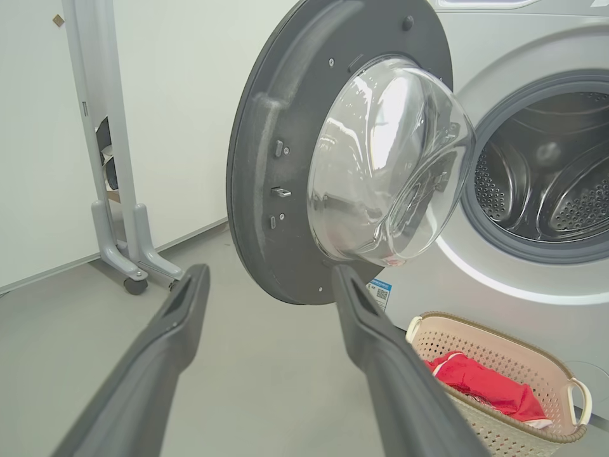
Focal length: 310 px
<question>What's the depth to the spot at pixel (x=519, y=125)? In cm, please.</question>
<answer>around 53.8 centimeters</answer>
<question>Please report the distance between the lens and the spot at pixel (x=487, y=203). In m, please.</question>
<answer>around 0.599 meters</answer>
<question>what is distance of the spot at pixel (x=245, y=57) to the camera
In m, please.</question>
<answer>around 0.994 meters</answer>
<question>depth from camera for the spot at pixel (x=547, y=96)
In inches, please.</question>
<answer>around 19.6 inches</answer>
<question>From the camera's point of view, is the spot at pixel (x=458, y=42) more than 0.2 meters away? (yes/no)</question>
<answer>yes</answer>
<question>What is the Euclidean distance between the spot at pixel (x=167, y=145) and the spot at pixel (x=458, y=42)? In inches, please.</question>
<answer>around 28.1 inches</answer>
